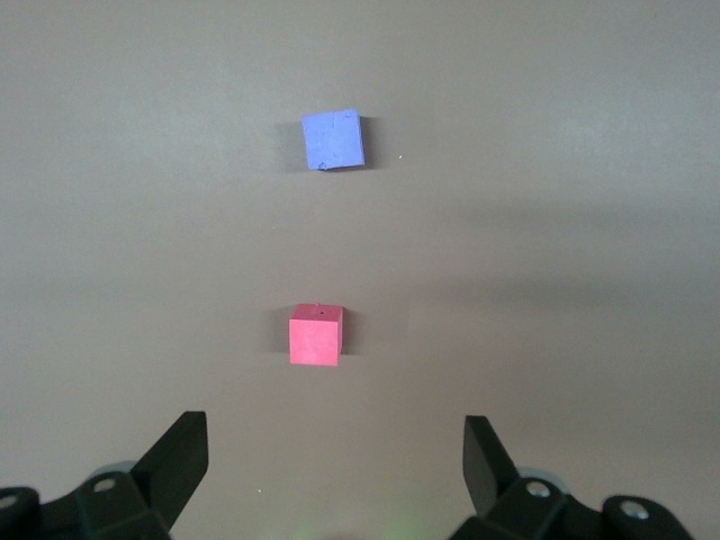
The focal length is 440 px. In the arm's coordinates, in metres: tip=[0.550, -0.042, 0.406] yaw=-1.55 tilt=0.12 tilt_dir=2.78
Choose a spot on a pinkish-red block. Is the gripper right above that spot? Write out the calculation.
Pinkish-red block: pixel (316, 325)
Where the gripper would land: (370, 259)
Gap right in the image ≈ -0.065 m
Gap up in the image ≈ -0.072 m
Image right, in the arm's axes = (cos(yaw), sin(yaw)) = (cos(-1.55), sin(-1.55)) = (0.021, -1.000)
Image up, in the arm's axes = (-sin(yaw), cos(yaw)) = (1.000, 0.021)
Move = gap right * image right + gap up * image up = -0.065 * (0.021, -1.000) + (-0.072) * (1.000, 0.021) = (-0.073, 0.063) m
Goal = tip + move = (0.550, -0.042) + (-0.073, 0.063) = (0.477, 0.021) m
Distance to move = sqrt((-0.073)^2 + 0.063^2) = 0.096 m
Lined up (within 0.02 m)? 0.096 >= 0.02, so no
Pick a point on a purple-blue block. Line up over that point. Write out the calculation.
Purple-blue block: pixel (333, 135)
Where the gripper would land: (370, 259)
Gap right in the image ≈ -0.036 m
Gap up in the image ≈ 0.149 m
Image right, in the arm's axes = (cos(yaw), sin(yaw)) = (cos(-1.55), sin(-1.55)) = (0.021, -1.000)
Image up, in the arm's axes = (-sin(yaw), cos(yaw)) = (1.000, 0.021)
Move = gap right * image right + gap up * image up = -0.036 * (0.021, -1.000) + 0.149 * (1.000, 0.021) = (0.148, 0.039) m
Goal = tip + move = (0.550, -0.042) + (0.148, 0.039) = (0.698, -0.003) m
Distance to move = sqrt(0.148^2 + 0.039^2) = 0.153 m
Lined up already (within 0.02 m)? 0.153 >= 0.02, so no
